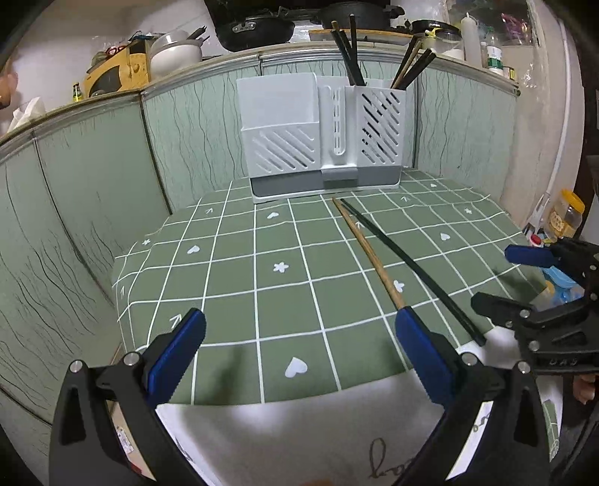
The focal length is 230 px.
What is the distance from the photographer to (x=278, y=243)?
248mm

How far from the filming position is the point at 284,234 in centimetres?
25.8

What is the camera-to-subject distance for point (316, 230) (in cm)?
26.2

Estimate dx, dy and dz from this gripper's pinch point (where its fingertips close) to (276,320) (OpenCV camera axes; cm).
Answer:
(-1.8, 2.2, 4.0)

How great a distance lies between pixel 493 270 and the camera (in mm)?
184

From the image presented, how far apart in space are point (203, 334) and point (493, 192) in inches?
38.72

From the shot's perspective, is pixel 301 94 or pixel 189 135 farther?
pixel 189 135

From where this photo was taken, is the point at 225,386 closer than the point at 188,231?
Yes

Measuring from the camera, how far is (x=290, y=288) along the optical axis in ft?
0.64

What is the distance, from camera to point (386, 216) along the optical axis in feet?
0.91

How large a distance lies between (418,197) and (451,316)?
21.9 centimetres

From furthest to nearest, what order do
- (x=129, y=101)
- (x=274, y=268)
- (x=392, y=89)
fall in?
(x=129, y=101) > (x=392, y=89) > (x=274, y=268)

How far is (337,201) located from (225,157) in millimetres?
525

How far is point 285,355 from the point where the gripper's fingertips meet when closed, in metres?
0.04

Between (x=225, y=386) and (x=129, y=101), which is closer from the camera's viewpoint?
(x=225, y=386)

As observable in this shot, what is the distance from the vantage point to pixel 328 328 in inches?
6.39

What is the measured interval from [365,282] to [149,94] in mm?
866

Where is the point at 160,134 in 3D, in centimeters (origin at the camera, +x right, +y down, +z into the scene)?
(-48.5, -39.5, 62.9)

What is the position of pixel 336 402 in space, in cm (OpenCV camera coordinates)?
(2.3, 9.5, 11.6)

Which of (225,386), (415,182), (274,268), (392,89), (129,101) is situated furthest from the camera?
(129,101)

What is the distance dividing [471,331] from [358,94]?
30.1cm

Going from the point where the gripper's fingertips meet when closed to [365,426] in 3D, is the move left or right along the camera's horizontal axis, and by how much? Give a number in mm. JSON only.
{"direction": "right", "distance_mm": 39}

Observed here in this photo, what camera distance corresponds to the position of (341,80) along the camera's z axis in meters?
0.30

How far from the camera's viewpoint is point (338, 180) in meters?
0.33

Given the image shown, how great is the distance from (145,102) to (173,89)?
0.14 meters

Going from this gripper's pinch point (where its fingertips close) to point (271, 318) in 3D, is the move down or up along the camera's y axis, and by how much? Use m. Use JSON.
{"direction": "down", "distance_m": 0.021}

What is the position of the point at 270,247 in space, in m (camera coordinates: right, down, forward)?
(-0.031, 0.000, 0.242)
